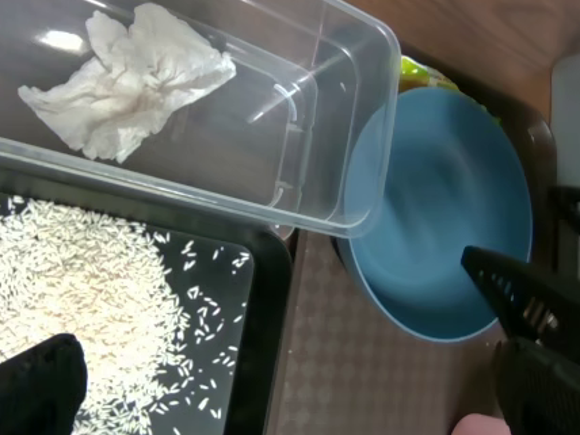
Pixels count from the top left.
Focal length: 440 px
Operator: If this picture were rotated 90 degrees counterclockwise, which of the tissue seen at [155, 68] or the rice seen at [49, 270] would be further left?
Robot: the tissue
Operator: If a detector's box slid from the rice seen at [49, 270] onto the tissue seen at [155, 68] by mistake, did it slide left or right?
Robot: right
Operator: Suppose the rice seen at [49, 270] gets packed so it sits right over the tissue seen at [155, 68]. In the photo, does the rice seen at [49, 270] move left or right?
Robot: right
